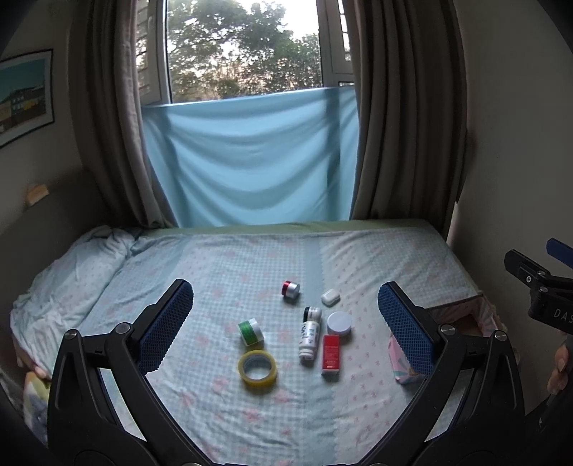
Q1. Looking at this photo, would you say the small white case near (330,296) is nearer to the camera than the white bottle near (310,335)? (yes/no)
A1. No.

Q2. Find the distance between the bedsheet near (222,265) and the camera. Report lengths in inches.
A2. 32.8

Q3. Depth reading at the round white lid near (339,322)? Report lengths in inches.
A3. 21.6

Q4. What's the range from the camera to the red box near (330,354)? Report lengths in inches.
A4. 18.5

